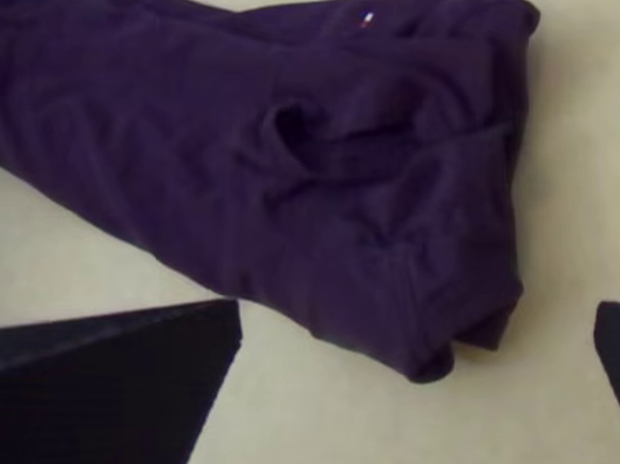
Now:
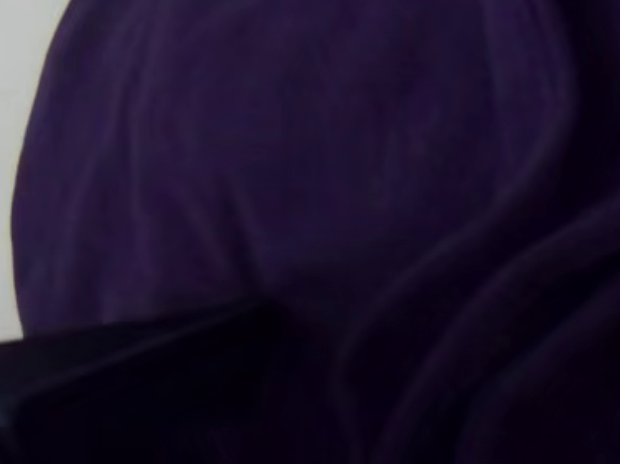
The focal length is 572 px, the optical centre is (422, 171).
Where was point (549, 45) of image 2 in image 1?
[489, 93]
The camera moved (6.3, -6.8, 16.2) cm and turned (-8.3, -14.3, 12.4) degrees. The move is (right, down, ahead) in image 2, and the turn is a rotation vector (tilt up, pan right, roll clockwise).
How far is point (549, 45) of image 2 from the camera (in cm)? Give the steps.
Match in image 1: (489, 93)
Lens distortion: small
With the camera's turn undone = (489, 93) rotated by (8.3, 14.3, -12.4) degrees = (615, -31)
Parallax in y = -31 − 45 = -76 px
Pixels from centre = -31 − 171 = -202 px
Depth = (focal length × move down − pixels from centre × move ahead) / parallax = (572 × (-6.8) − (-202) × 16.2) / (-76) = (-3889.6 − (-3272.4)) / (-76) = -617.2 / (-76) = 8.1 cm
